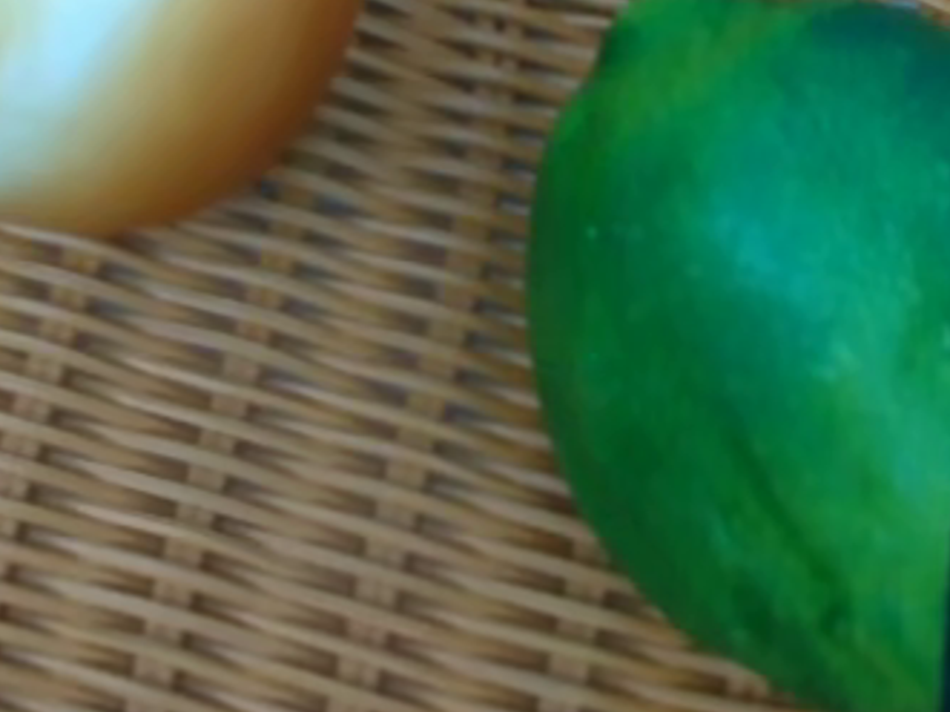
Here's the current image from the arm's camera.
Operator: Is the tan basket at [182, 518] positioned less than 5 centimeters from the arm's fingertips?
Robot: No
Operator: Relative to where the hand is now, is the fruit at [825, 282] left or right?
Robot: Right
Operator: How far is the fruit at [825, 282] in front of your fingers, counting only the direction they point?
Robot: 6.3 centimeters
